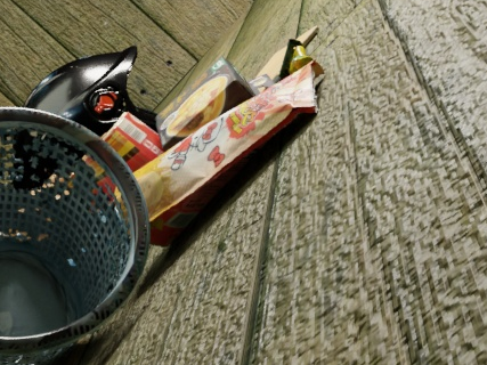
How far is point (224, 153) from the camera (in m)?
0.887
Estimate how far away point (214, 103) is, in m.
1.070
